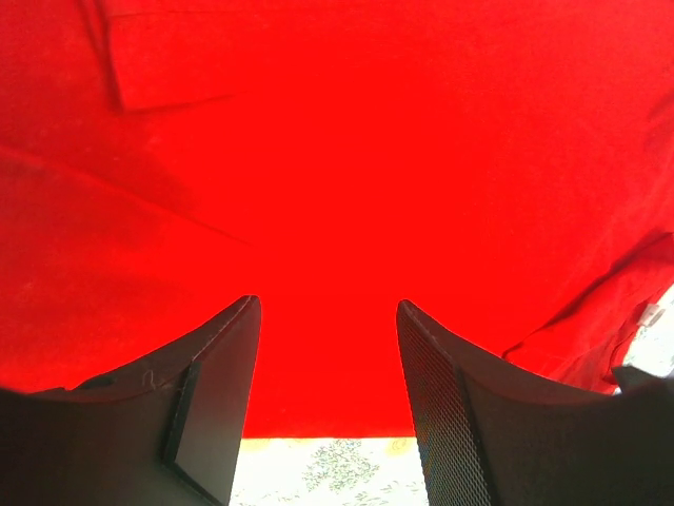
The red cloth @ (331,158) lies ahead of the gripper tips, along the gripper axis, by 79 millimeters.
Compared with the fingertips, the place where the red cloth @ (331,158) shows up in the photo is higher.
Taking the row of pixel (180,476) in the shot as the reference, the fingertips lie above it.
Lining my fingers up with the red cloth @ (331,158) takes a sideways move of 2 millimeters to the right.
